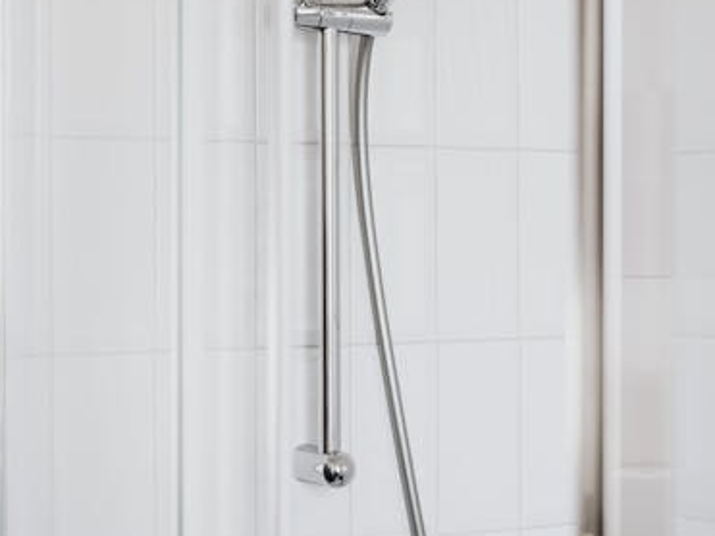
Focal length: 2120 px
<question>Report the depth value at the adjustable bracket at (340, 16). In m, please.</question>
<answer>2.03 metres.</answer>
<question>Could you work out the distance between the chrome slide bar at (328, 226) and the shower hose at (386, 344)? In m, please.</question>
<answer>0.13 metres.</answer>
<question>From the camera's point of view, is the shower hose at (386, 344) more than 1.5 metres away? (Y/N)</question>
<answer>Y.</answer>
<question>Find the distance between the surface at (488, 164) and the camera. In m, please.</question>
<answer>2.11 metres.</answer>
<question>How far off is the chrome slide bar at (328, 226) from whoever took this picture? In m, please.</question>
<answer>2.02 metres.</answer>
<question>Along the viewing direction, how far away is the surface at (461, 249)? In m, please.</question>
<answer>2.10 metres.</answer>
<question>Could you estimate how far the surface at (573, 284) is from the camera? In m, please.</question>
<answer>2.12 metres.</answer>
